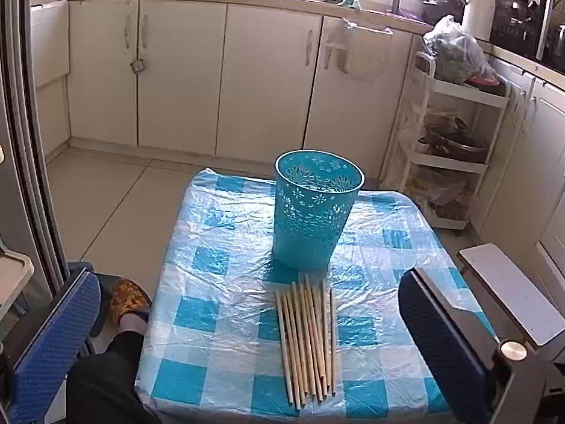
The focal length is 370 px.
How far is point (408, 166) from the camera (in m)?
1.297
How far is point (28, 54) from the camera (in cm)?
42.3
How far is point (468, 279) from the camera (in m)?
0.877
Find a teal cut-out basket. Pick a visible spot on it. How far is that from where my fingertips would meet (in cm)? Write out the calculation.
Where the fingertips would meet: at (245, 263), depth ≈ 13.1 cm
Teal cut-out basket: at (304, 230), depth ≈ 53.2 cm
Ahead = object depth - fingertip depth = 53.2 - 13.1 = 40.1 cm
Right of the fingertips ≈ 8.5 cm
Down from the fingertips ≈ 5.9 cm
Straight-line distance = √(ahead² + right² + down²) = √(40.1² + 8.5² + 5.9²) = 41.4 cm
